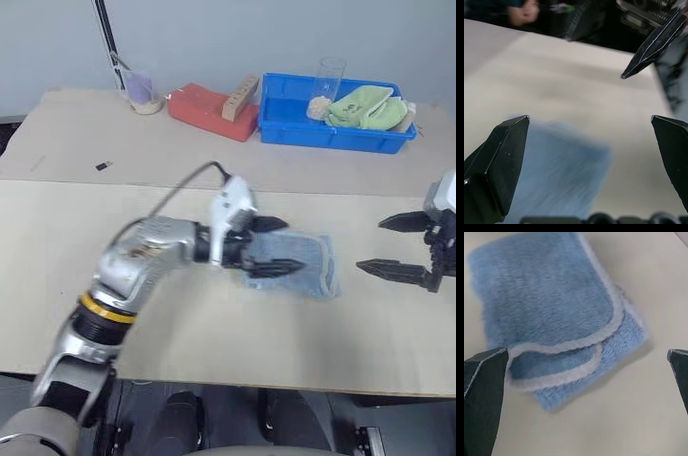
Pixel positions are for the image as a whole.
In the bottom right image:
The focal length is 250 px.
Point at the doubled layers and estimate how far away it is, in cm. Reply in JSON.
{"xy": [560, 312], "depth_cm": 24.1}
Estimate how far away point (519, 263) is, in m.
0.26
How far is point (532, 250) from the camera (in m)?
0.26
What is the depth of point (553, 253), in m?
0.27
